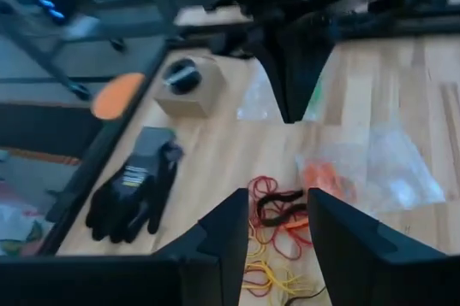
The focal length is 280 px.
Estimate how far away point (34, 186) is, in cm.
175.3
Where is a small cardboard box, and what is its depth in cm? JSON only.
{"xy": [183, 105], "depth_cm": 54.4}
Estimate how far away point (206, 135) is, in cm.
53.8
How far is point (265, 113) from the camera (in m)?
0.530
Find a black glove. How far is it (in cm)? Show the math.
Position in the image: (134, 191)
Edges: (114, 243), (154, 127)
Size in the image = √((154 − 114)² + (243 − 127)²) = 123 px
Real size ≈ 22.2 cm
Depth = focal length × real size ÷ size in the image = 280 × 22.2 ÷ 123 = 50.5 cm
